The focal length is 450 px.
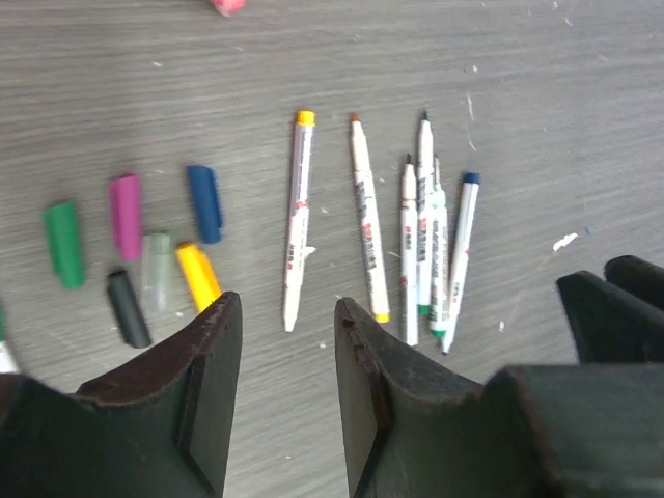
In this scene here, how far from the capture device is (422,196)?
0.296m

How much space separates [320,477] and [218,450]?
0.233 meters

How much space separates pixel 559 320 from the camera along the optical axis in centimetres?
39.6

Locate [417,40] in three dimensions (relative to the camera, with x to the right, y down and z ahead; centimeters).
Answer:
(5.3, -13.0, 28.4)

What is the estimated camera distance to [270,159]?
252mm

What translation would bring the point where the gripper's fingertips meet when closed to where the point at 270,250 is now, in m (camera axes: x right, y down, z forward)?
(-0.021, -0.018, 0.112)

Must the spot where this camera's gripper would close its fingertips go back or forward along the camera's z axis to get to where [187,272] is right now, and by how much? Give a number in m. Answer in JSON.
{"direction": "forward", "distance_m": 0.084}

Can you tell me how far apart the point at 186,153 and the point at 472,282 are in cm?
22.4

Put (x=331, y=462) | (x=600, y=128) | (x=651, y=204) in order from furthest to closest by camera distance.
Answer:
1. (x=651, y=204)
2. (x=600, y=128)
3. (x=331, y=462)

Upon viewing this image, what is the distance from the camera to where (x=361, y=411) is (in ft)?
0.287

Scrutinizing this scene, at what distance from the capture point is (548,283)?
1.249ft

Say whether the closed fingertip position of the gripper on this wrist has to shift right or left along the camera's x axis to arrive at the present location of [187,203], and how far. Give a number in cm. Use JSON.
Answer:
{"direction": "left", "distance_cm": 6.2}

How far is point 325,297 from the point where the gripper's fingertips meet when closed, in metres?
0.136

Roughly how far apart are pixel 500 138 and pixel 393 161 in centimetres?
9.3

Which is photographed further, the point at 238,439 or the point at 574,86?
the point at 574,86

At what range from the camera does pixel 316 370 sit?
0.289 m

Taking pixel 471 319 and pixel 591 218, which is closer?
pixel 471 319

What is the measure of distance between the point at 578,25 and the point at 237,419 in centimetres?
37.0

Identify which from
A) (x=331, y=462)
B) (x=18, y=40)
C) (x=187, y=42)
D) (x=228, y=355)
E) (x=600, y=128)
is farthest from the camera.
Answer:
(x=600, y=128)

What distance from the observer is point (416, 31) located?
0.929 feet

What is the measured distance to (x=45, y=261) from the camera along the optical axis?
206 millimetres

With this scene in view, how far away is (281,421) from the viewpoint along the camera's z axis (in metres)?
0.284

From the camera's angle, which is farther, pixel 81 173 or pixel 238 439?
pixel 238 439

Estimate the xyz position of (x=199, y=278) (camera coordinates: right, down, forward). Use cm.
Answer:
(-7.1, 1.6, 23.4)

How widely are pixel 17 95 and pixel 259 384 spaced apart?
0.199 m

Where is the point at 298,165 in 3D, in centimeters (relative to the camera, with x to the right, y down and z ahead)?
(-2.0, -4.8, 25.8)
